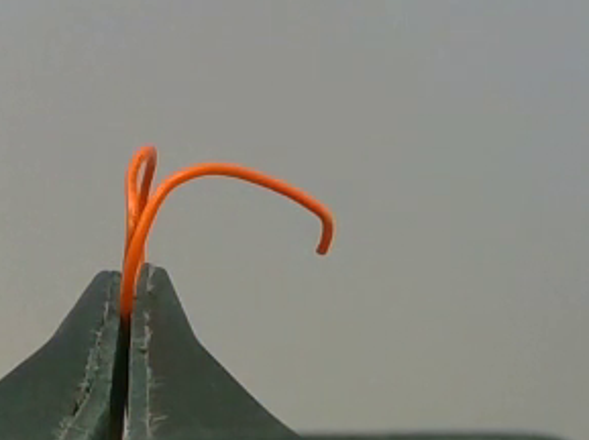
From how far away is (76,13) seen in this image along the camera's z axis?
0.49 meters

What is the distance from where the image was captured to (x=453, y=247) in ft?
1.75

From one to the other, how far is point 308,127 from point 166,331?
1.342 ft

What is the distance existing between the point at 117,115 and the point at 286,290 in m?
0.16

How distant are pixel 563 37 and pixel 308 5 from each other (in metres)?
0.14

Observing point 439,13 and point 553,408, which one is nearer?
point 439,13

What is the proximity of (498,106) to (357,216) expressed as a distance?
0.353 ft

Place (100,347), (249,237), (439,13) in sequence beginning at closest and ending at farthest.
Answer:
(100,347) < (439,13) < (249,237)

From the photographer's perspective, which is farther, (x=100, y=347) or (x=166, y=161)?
(x=166, y=161)

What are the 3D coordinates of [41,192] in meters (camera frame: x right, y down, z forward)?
(-0.175, -0.019, 0.540)

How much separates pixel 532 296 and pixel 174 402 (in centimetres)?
48.2

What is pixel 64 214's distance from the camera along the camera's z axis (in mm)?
544

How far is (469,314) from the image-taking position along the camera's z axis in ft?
1.80

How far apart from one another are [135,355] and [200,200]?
1.431ft

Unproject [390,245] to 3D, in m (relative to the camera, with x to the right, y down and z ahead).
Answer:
(0.059, 0.016, 0.535)

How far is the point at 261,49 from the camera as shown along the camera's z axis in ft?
1.62

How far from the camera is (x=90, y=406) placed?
0.09 m

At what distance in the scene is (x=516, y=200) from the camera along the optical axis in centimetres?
51.9

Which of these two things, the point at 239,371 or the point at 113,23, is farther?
the point at 239,371

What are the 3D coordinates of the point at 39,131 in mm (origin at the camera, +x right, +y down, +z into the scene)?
(-171, -60, 524)

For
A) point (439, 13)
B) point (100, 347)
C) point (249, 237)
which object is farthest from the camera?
point (249, 237)

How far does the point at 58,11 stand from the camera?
0.49 meters

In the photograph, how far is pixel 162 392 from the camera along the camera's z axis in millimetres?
89
